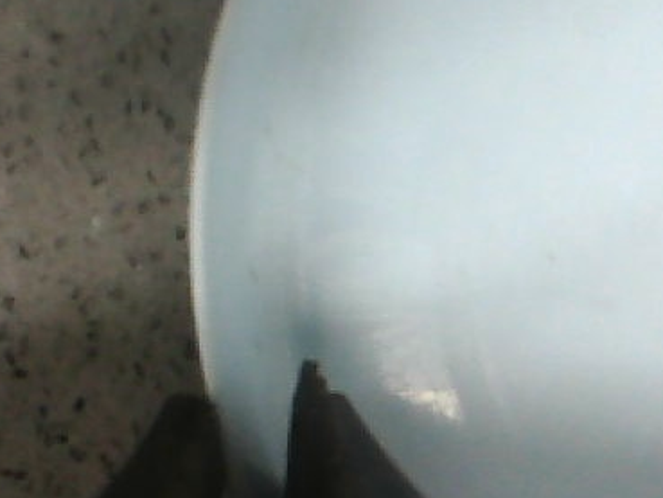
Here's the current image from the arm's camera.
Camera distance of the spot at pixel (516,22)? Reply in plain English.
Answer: Roughly 0.133 m.
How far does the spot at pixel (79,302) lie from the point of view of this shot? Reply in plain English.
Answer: Close to 0.126 m.
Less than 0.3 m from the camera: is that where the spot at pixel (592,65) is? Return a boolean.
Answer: True
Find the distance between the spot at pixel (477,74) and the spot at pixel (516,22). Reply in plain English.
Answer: 0.009 m
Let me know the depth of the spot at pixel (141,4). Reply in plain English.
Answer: It's about 0.126 m away.
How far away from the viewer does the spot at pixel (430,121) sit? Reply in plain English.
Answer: I'd say 0.133 m.
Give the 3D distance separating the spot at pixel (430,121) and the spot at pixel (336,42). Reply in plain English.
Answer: Roughly 0.018 m in a straight line.
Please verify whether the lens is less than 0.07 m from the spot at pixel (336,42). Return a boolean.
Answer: False
